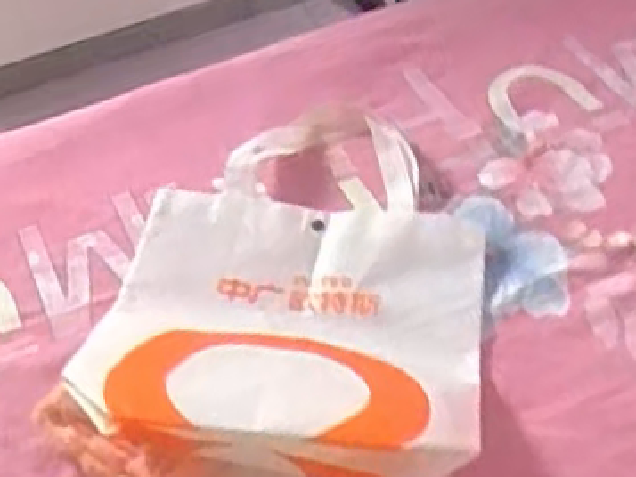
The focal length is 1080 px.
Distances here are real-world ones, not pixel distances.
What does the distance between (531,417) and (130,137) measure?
0.515 meters

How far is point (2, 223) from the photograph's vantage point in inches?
41.31

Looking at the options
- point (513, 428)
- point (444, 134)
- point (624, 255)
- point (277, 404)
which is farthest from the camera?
point (444, 134)

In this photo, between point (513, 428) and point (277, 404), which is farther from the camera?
point (513, 428)

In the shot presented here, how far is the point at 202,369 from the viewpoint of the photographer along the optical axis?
795mm

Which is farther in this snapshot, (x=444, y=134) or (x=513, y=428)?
(x=444, y=134)

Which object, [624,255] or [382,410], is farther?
[624,255]

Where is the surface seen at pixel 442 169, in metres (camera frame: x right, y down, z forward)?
(0.127, -0.071, 1.112)

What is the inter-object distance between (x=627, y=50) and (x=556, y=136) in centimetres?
16.0

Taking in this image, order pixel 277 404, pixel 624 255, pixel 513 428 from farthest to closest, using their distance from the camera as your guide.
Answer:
1. pixel 624 255
2. pixel 513 428
3. pixel 277 404

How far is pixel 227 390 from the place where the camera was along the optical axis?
779 millimetres

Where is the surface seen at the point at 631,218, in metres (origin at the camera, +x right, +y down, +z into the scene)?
(0.301, -0.021, 1.057)

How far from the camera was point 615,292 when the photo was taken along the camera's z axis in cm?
97.2

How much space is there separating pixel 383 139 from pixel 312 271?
168 millimetres

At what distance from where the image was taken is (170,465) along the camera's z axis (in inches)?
30.64

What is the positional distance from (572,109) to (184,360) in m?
0.525

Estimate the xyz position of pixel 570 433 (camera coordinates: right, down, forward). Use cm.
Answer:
(19.9, 15.3, 87.4)

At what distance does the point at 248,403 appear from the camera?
30.49 inches

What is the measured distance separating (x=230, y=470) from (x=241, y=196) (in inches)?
13.15

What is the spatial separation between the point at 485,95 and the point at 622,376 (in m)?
0.347

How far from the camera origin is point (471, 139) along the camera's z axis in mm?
1115

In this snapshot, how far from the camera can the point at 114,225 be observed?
1041mm

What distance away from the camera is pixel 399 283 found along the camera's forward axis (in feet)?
3.212
